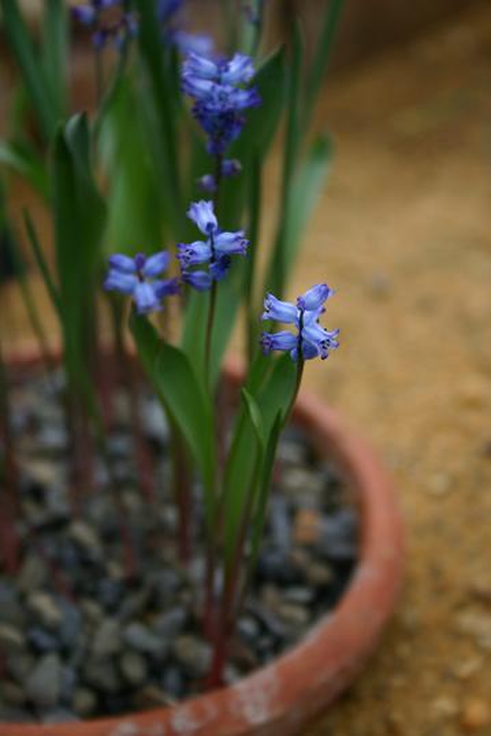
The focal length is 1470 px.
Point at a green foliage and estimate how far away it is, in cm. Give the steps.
Location: (75, 241)
Opposite edges: (75, 115), (78, 386)
Apparent span = √((78 − 75)² + (386 − 115)²) = 271 px
Real span ≈ 9.2 cm
Distance from the camera = focal length × real span / apparent span = 1470 × 9.2 / 271 = 49.9 cm
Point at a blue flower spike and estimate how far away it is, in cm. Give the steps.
Location: (220, 99)
Opposite edges: (216, 60), (227, 174)
Apparent span = √((227 − 216)² + (174 − 60)²) = 115 px
Real span ≈ 3.3 cm
Distance from the camera = focal length × real span / apparent span = 1470 × 3.3 / 115 = 42.2 cm
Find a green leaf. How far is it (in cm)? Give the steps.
Location: (289, 167)
Opposite edges: (278, 296), (297, 25)
Apparent span = √((297 − 278)² + (296 − 25)²) = 272 px
Real span ≈ 9.7 cm
Distance from the camera = focal length × real span / apparent span = 1470 × 9.7 / 272 = 52.4 cm
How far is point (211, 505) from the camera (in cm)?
48.7
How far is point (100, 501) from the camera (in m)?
0.604
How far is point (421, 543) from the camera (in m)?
0.648
